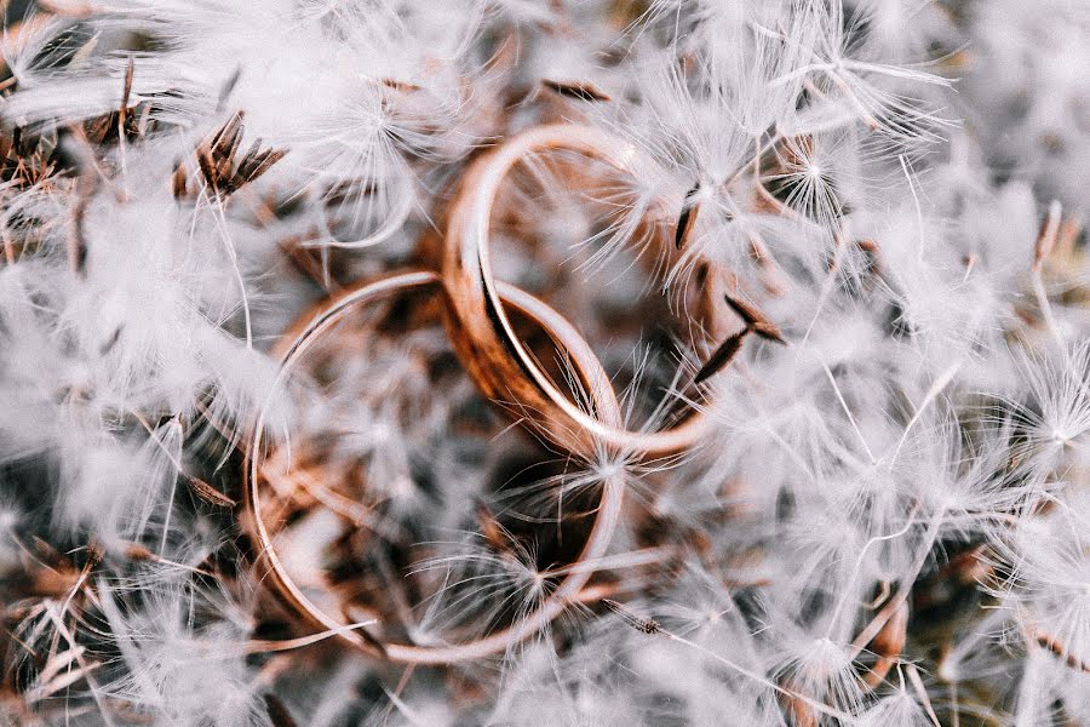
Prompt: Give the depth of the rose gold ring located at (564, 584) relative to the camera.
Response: In this image, the depth of the rose gold ring located at (564, 584) is roughly 56 millimetres.

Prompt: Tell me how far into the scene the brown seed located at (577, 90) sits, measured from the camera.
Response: The distance from the camera to the brown seed located at (577, 90) is 57 millimetres.

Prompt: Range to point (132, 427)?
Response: The depth at point (132, 427) is 56 millimetres.

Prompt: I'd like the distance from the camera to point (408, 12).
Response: From the viewpoint of this photo, point (408, 12) is 57 millimetres away.

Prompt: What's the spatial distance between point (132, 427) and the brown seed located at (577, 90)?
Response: The estimated distance from the brown seed located at (577, 90) to point (132, 427) is 30 millimetres.

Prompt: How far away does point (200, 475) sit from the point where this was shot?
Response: In camera coordinates, point (200, 475) has a depth of 56 millimetres.

